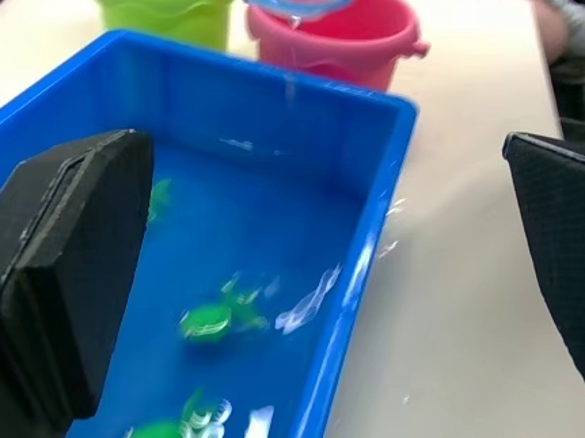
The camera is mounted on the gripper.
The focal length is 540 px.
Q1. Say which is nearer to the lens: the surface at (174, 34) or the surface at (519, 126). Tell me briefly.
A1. Looks like the surface at (174, 34).

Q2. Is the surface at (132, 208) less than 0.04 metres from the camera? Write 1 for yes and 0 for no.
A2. 0

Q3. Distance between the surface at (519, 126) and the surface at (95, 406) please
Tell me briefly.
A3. approx 0.420 metres

